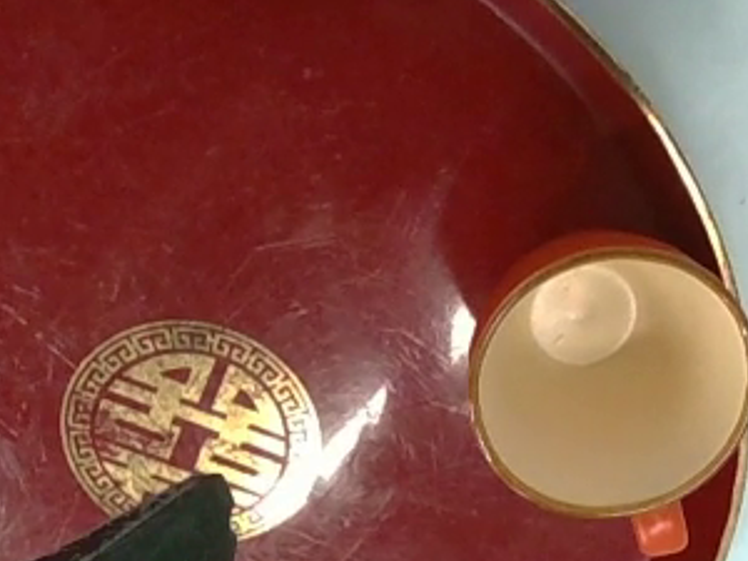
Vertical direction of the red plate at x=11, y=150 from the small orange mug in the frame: up
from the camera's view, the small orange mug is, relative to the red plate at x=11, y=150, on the right.
